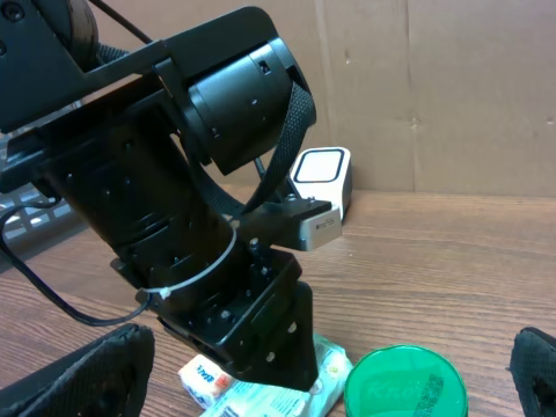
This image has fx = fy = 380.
<question>Before approaching the green can at (404, 382), how far must I move horizontally and vertically to be lined up?</question>
<answer>3.9 centimetres right and 10.2 centimetres down</answer>
<question>Determine if the end effector, advanced 5 centimetres along its pointing direction, would still be short of the green can at (404, 382). Write 1 for yes and 0 for no.</question>
<answer>1</answer>
